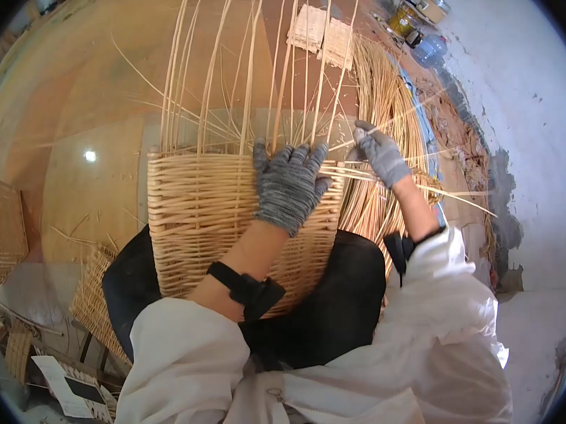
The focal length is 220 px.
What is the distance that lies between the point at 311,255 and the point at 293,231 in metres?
0.125

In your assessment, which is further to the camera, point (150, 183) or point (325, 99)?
point (325, 99)

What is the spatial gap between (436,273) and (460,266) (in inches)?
1.66

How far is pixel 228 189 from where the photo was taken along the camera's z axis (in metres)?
0.309

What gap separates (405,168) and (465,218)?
4.233ft

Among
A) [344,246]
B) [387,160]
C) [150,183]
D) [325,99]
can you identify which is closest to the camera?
[150,183]

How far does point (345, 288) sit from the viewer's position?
34.4cm

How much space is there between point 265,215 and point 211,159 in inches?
4.31

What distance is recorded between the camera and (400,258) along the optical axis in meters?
0.298

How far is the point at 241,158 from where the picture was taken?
30.2 cm

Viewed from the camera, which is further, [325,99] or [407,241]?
[325,99]

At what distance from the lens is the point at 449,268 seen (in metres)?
0.229

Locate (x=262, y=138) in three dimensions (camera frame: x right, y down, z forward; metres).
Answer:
(-0.030, -0.106, 0.300)

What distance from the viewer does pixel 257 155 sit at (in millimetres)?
296

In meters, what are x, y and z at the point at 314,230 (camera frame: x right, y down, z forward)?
(0.056, 0.033, 0.381)

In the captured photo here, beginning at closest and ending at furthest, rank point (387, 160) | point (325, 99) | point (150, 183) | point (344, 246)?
point (150, 183), point (387, 160), point (344, 246), point (325, 99)

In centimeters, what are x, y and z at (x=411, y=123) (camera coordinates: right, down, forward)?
(66.0, -45.6, 91.0)

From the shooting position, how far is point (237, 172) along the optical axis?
30.5cm

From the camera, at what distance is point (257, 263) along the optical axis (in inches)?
10.57

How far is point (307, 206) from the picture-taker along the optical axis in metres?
0.297

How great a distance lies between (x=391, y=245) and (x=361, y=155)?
0.563 feet

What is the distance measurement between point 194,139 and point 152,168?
0.546m

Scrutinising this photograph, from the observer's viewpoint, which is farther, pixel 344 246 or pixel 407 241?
pixel 344 246
